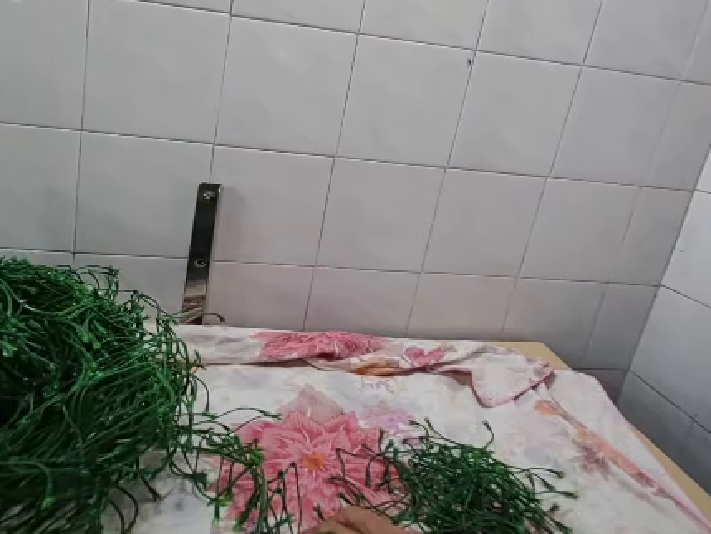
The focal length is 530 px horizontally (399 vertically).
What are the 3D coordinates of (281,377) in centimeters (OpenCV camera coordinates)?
(-8.3, 15.8, 64.1)

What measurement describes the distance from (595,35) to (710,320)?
0.533m

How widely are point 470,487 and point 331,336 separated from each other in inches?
10.40

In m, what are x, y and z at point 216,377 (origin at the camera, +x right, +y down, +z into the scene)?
(-0.154, 0.157, 0.641)

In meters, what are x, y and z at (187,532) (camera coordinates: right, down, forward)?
(-0.120, 0.245, 0.440)

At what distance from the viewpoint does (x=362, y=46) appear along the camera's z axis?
0.583m

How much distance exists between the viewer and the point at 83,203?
25.56 inches

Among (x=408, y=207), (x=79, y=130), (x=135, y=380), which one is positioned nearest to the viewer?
(x=135, y=380)

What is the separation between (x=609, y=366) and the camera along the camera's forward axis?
91.2 centimetres

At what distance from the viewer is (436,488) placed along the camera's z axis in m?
0.486

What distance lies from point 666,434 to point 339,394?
53.4 cm

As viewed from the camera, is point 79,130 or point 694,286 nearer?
point 79,130

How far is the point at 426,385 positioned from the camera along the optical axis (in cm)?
64.0

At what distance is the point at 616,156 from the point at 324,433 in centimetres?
58.4

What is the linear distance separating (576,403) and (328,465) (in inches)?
12.24

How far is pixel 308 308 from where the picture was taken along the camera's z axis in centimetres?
75.8

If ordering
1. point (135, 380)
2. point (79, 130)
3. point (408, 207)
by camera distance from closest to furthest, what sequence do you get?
point (135, 380) < point (79, 130) < point (408, 207)

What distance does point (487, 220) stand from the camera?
0.738m

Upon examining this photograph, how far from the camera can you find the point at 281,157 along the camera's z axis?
643mm

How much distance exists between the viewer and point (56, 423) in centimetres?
40.7

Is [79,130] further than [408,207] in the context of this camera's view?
No

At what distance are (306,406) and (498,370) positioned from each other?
0.235 m
